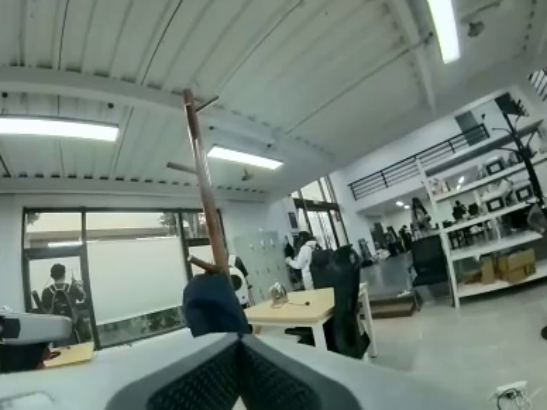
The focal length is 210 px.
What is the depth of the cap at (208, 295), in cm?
43.6
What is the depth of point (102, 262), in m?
2.892
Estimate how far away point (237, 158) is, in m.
2.606
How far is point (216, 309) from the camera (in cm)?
40.8
